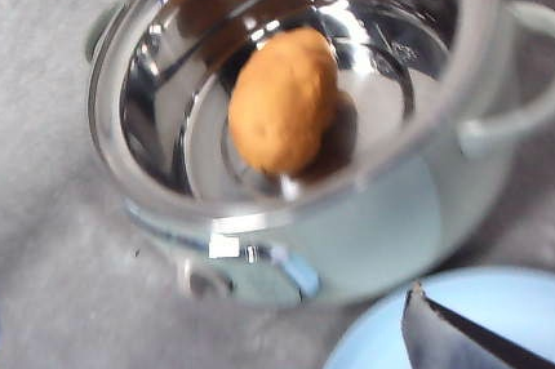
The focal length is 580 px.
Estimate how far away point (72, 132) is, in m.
0.58
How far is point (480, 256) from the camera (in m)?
0.35
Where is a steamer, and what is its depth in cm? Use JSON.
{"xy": [386, 234], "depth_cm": 29.2}
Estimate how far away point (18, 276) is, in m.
0.52
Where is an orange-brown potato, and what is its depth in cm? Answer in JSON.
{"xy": [282, 98], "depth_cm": 34.4}
